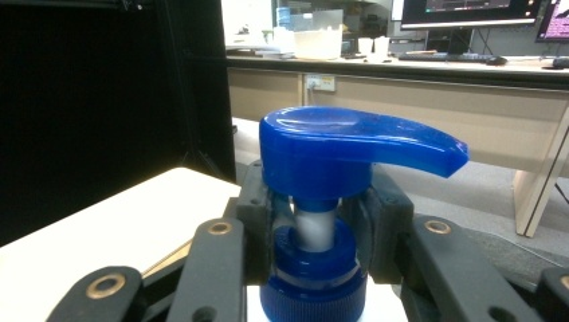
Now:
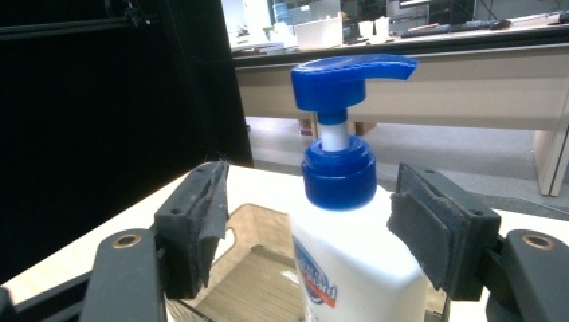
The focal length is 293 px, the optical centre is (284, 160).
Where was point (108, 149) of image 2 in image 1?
[79, 135]
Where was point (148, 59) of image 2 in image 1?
[135, 46]
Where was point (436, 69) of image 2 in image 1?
[430, 96]
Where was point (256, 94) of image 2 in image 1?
[247, 96]
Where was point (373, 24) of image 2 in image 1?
[373, 42]
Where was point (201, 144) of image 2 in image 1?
[183, 141]
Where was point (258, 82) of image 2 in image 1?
[250, 84]
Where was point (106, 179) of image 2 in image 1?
[73, 167]
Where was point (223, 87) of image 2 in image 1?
[212, 86]
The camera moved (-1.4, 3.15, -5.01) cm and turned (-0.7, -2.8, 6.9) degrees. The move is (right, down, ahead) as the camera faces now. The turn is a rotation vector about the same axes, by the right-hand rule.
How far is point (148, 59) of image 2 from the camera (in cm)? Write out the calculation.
In image 1: (135, 46)
Lens distortion: small
Without the rotation = (135, 46) rotated by (0.7, 2.8, -6.9) degrees = (140, 62)
Disparity in x = 140 − 148 = -8 px, too small to triangulate
Depth ≈ 135.6 cm
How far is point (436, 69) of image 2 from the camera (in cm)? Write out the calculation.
In image 1: (430, 96)
Lens distortion: small
Without the rotation = (430, 96) rotated by (0.7, 2.8, -6.9) degrees = (439, 72)
Disparity in x = 439 − 436 = 3 px, too small to triangulate
Depth ≈ 136.8 cm
